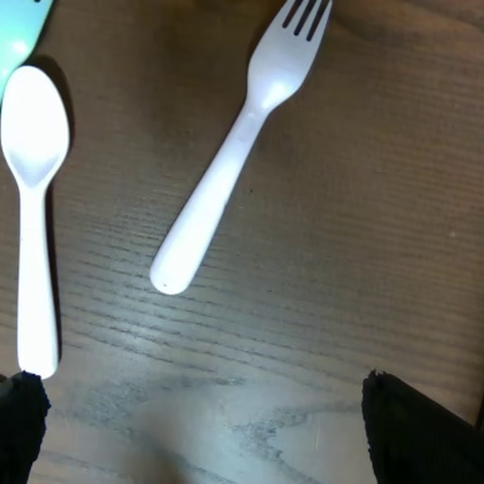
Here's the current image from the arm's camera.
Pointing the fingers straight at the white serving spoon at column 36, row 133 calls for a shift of 76 mm to the left and 28 mm up.
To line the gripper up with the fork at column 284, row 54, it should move 38 mm to the right and 62 mm up.
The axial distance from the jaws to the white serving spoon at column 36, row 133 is 136 mm.
